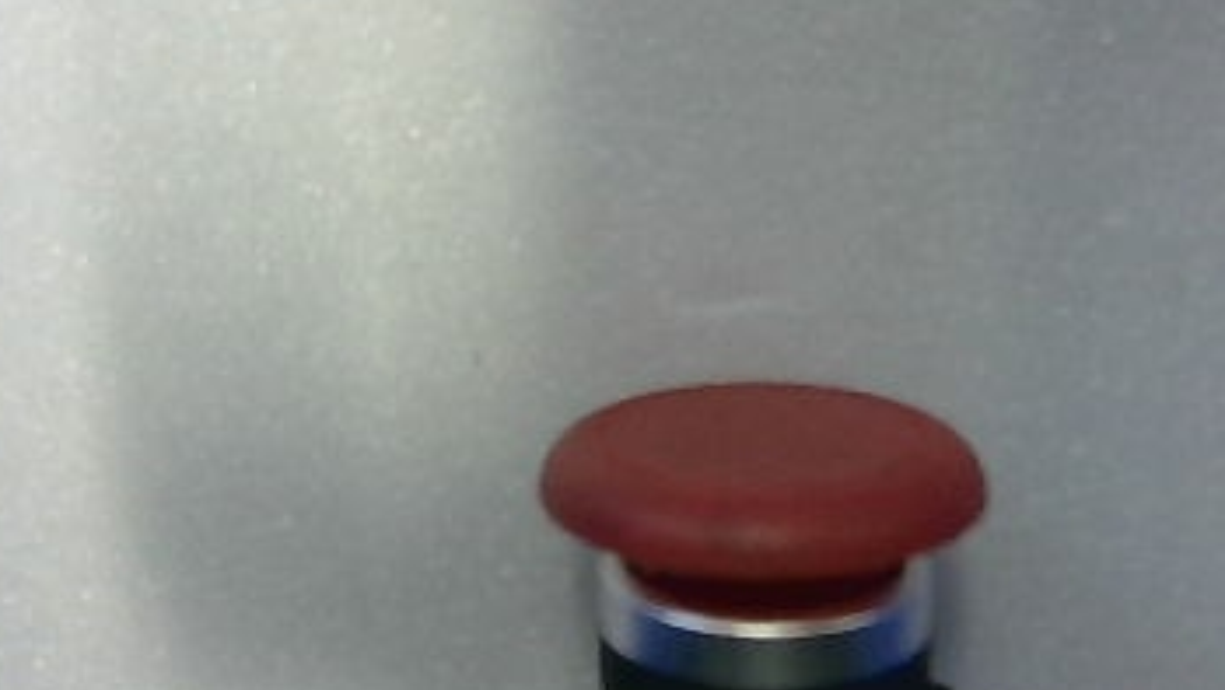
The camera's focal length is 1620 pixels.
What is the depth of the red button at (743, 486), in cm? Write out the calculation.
Physical span ~ 3.7 cm
Opposite edges: (547, 501), (977, 469)
Span in the image = sqrt((977 - 547)**2 + (501 - 469)**2) = 431 px
Depth = focal length * physical span / span in the image = 1620 * 3.7 / 431 = 13.9 cm
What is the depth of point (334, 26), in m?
0.157
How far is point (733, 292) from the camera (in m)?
0.161
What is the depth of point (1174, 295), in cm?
16.0
